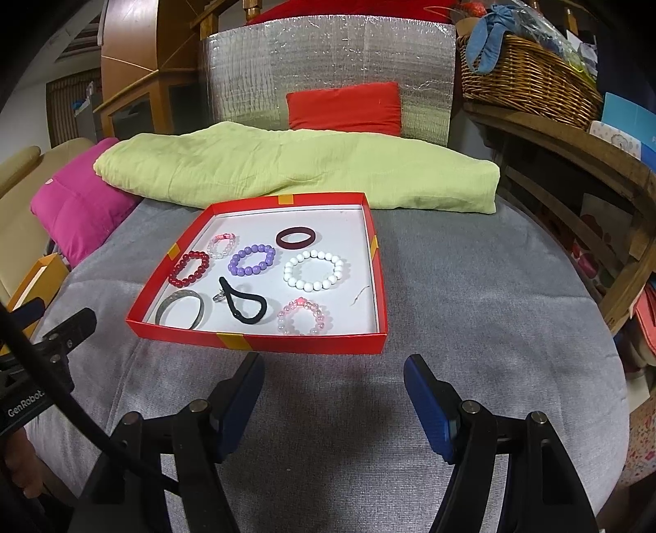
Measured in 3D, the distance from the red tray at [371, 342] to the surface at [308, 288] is 9.2 cm.
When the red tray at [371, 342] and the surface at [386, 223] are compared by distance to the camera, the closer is the red tray at [371, 342].
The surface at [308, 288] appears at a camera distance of 25.6 cm.
